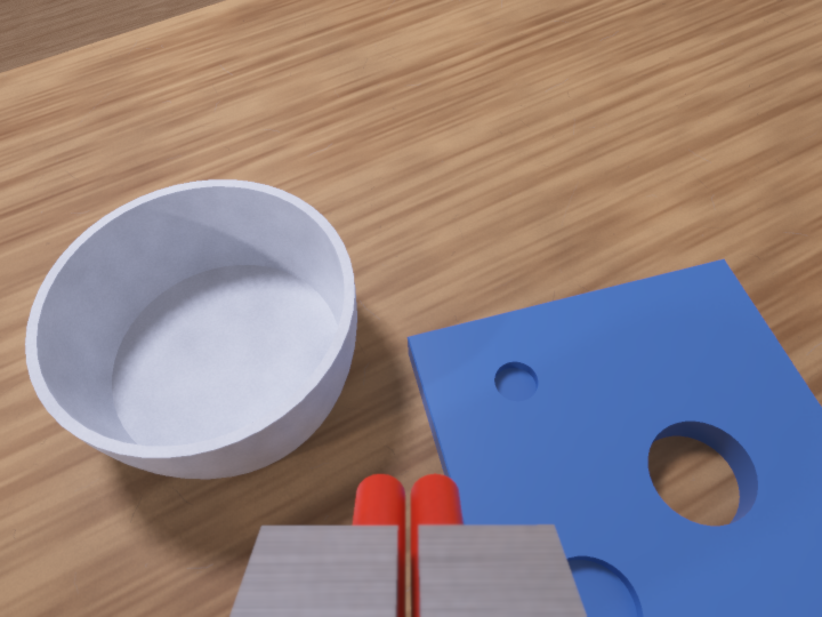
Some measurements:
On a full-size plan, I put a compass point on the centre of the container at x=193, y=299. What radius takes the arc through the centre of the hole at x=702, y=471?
About 178 millimeters.
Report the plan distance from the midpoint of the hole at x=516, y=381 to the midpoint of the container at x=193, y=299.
About 113 millimeters.
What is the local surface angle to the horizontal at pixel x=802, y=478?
About 0°.
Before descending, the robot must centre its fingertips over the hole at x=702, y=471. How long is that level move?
About 103 millimeters.
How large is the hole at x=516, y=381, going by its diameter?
About 16 millimeters.
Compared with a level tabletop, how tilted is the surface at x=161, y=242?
About 82°.
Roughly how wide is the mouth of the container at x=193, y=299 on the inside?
About 103 millimeters.
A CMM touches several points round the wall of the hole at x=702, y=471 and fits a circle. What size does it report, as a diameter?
About 35 millimeters.
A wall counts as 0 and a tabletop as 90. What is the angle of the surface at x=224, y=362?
About 90°.
